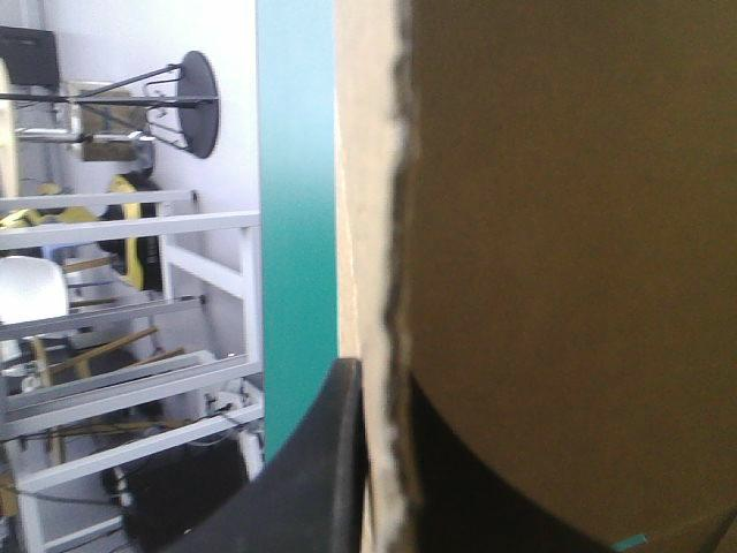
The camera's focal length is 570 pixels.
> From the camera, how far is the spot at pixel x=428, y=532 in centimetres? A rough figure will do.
6 centimetres.
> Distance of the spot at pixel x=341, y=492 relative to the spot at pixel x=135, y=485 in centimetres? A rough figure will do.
240 centimetres.
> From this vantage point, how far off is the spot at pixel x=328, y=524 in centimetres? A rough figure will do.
6 centimetres.
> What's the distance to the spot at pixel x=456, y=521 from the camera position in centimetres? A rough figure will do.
6 centimetres.
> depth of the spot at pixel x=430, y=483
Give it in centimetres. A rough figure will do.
7 centimetres.
